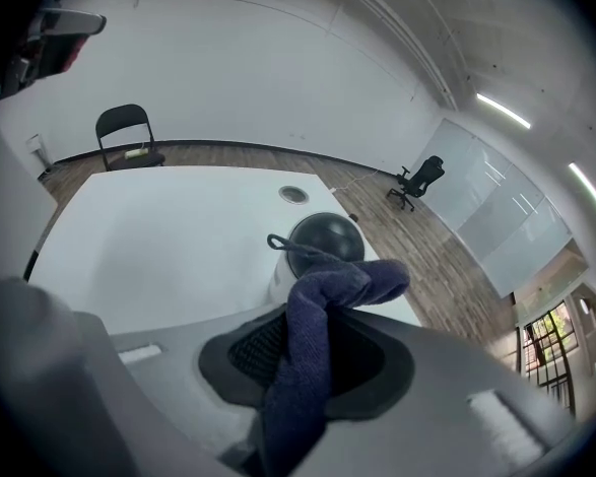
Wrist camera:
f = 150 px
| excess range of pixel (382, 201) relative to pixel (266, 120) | 0.3 m |
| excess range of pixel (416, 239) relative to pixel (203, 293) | 1.7 m |
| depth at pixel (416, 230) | 2.0 m |
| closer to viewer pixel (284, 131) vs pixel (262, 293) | pixel (262, 293) |
